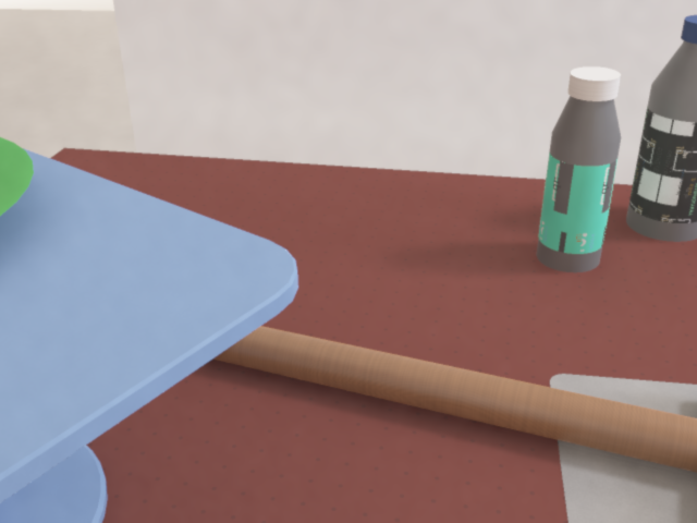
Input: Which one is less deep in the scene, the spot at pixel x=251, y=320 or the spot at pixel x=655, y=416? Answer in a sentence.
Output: The spot at pixel x=251, y=320 is closest.
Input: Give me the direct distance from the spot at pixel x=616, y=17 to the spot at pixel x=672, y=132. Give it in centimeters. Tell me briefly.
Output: roughly 26.7 cm
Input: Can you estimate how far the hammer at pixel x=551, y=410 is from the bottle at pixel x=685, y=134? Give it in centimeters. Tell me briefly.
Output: Around 25.8 cm.
